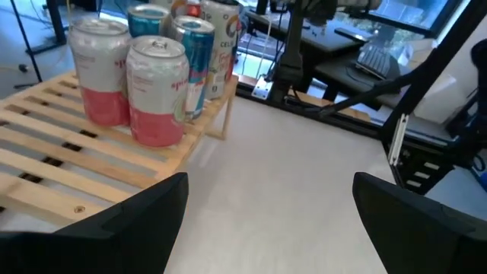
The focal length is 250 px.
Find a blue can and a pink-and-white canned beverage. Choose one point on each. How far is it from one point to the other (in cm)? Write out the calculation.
Blue can: at (149, 16), depth ≈ 29.2 cm
Pink-and-white canned beverage: at (157, 67), depth ≈ 24.1 cm
Gap across the image ≈ 8.1 cm
Depth gap = 29.2 - 24.1 = 5.1 cm
Straight-line distance = √(gap across the image² + depth gap²) = √(8.1² + 5.1²) = 9.6 cm
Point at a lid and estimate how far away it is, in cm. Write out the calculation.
Location: (153, 46)
Edge pixels: (132, 46), (183, 46)
Size in the image = 183 - 132 = 51 px
True size ≈ 5.1 cm
Depth = focal length · true size / size in the image = 250 · 5.1 / 51 = 25.0 cm
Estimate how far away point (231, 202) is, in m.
0.481
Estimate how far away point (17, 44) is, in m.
2.318
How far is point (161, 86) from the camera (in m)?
0.251
